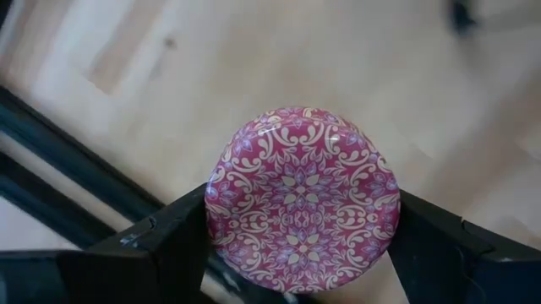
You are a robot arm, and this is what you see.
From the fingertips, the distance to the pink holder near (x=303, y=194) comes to 3 centimeters.
